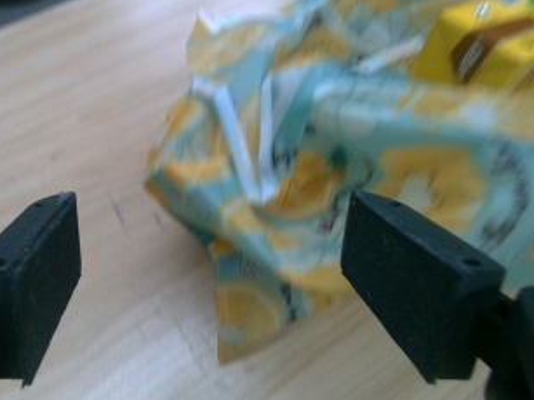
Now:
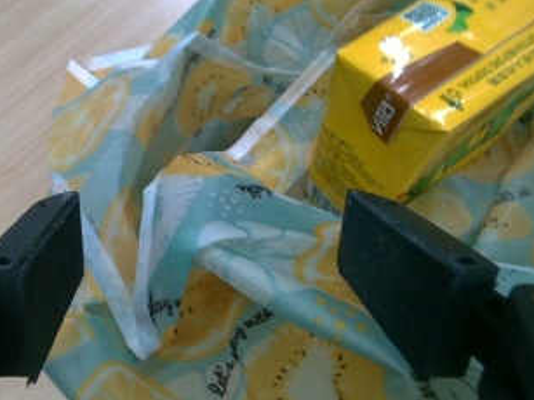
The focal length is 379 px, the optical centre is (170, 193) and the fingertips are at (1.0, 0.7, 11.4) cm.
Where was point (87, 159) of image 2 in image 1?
[232, 66]
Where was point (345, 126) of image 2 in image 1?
[431, 78]
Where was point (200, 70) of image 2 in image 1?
[314, 32]
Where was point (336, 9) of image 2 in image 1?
[429, 14]
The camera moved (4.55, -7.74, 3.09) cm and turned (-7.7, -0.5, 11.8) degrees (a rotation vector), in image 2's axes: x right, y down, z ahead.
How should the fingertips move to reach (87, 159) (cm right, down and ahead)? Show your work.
Match in image 1: (232, 66)
Lens distortion: small
With the camera's turn undone = (232, 66) rotated by (7.7, 0.5, -11.8) degrees = (205, -5)
Shift in y = -5 - 159 = -164 px
Pixels from centre = -5 - 193 = -198 px
Depth = (focal length * move down - pixels from centre * move ahead) / shift = (379 * (-7.74) - (-198) * 3.09) / (-164) = (-2933.46 - (-611.82)) / (-164) = -2321.64 / (-164) = 14.2 cm
Right of the camera = (x - centre x) * depth / focal length = (87 - 170) * 14.2 / 379 = -3.1 cm
Down from the camera = (y - centre y) * depth / focal length = (159 - 193) * 14.2 / 379 = -1.3 cm
Offset = (right, down, depth) - fingertips = (-3.1, -1.3, 14.2) - (1.0, 0.7, 11.4) = (-4.1, -2.0, 2.8) cm
Between the fingers? no
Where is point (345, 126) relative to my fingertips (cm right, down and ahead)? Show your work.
Match in image 1: (431, 78)
Lens distortion: small
With the camera's turn undone = (431, 78) rotated by (7.7, 0.5, -11.8) degrees = (416, -37)
Shift in y = -37 - 126 = -163 px
Pixels from centre = -37 - 193 = -230 px
Depth = (focal length * move down - pixels from centre * move ahead) / shift = (379 * (-7.74) - (-230) * 3.09) / (-163) = (-2933.46 - (-710.7)) / (-163) = -2222.76 / (-163) = 13.6 cm
Right of the camera = (x - centre x) * depth / focal length = (345 - 170) * 13.6 / 379 = 6.3 cm
Down from the camera = (y - centre y) * depth / focal length = (126 - 193) * 13.6 / 379 = -2.4 cm
Offset = (right, down, depth) - fingertips = (6.3, -2.4, 13.6) - (1.0, 0.7, 11.4) = (5.3, -3.1, 2.2) cm
Between the fingers? no
